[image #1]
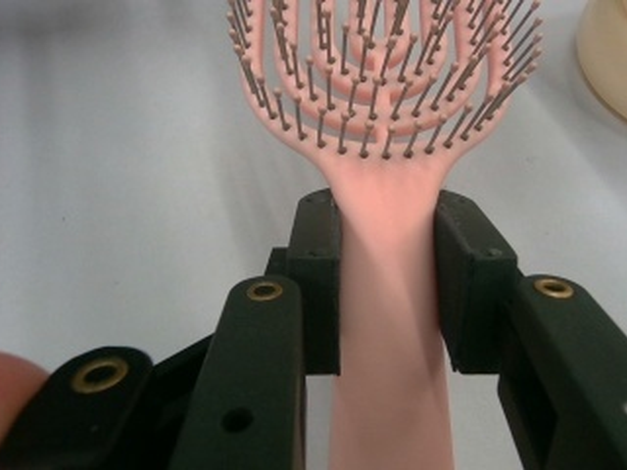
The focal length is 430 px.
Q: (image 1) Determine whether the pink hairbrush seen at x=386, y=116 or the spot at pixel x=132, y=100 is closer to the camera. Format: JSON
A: {"answer": "pink hairbrush seen at x=386, y=116"}
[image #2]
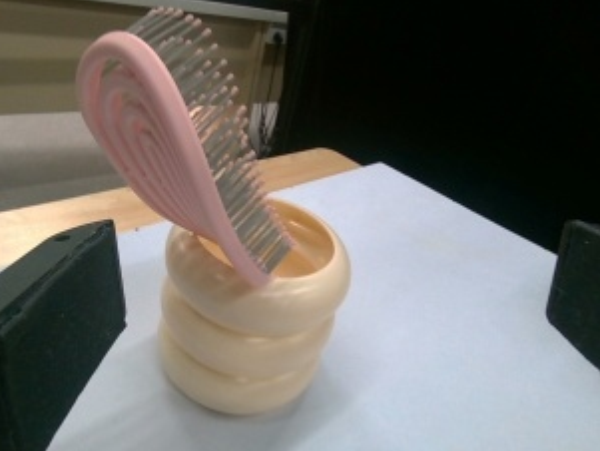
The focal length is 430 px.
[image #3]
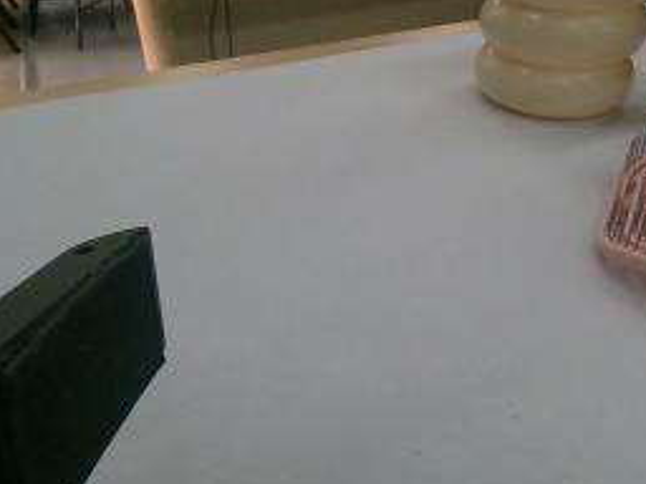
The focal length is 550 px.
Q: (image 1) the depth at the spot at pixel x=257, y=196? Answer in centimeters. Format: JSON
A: {"answer_cm": 16.5}
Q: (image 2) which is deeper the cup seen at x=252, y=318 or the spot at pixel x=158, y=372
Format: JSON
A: {"answer": "spot at pixel x=158, y=372"}
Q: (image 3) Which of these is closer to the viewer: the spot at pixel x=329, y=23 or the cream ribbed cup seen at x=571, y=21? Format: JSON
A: {"answer": "cream ribbed cup seen at x=571, y=21"}
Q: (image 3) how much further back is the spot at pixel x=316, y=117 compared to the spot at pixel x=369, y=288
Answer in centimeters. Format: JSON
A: {"answer_cm": 13.9}
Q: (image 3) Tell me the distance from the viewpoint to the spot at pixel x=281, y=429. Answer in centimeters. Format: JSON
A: {"answer_cm": 16.7}
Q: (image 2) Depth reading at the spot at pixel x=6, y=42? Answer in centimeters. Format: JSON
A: {"answer_cm": 117.4}
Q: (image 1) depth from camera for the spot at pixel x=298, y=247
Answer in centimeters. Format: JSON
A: {"answer_cm": 8.1}
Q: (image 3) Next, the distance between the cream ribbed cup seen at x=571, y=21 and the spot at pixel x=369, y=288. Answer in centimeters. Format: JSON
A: {"answer_cm": 20.6}
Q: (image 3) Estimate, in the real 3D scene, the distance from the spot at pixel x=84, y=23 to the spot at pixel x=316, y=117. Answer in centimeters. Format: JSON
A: {"answer_cm": 344.7}
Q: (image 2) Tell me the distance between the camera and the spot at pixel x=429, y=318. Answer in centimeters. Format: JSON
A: {"answer_cm": 37.3}
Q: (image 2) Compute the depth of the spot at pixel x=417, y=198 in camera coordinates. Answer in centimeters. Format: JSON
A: {"answer_cm": 56.9}
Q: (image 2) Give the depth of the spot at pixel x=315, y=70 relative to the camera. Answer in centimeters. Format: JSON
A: {"answer_cm": 148.9}
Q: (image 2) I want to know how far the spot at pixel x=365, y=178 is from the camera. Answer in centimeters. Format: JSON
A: {"answer_cm": 58.7}
